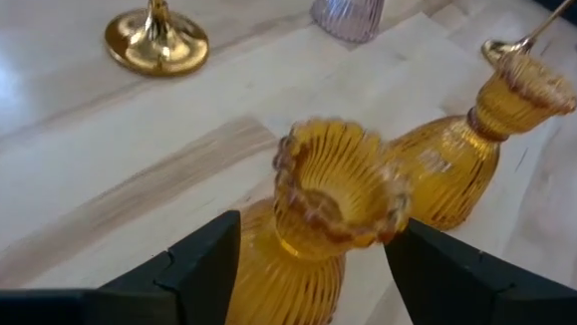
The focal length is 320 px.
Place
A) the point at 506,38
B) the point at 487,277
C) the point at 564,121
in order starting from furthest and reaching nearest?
the point at 506,38 > the point at 564,121 > the point at 487,277

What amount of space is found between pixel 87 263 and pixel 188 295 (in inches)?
4.07

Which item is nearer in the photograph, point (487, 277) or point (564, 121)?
point (487, 277)

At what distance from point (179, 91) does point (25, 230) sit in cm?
11.3

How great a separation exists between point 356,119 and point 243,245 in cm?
15.9

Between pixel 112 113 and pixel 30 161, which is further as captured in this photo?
pixel 112 113

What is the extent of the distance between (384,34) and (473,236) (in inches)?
8.36

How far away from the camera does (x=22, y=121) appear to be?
0.165 m

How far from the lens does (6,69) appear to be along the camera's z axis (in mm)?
179

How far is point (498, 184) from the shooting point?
0.821ft

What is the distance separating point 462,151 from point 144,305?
0.574 ft

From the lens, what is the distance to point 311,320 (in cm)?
11.2

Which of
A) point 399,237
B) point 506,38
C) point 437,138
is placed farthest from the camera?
point 506,38

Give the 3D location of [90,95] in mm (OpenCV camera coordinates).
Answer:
(-116, -39, 186)

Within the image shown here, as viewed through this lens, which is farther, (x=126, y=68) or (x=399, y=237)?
(x=126, y=68)

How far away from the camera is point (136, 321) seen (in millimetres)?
45

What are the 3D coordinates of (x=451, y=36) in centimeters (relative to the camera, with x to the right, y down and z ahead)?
(18.6, -14.4, 37.0)

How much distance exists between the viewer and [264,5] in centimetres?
29.1

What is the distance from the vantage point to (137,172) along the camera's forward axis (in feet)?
0.553

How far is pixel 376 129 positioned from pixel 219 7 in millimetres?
164

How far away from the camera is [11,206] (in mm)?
142

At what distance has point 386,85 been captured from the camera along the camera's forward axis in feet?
0.915

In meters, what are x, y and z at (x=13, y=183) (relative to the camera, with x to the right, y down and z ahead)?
(-0.129, 0.010, 0.147)
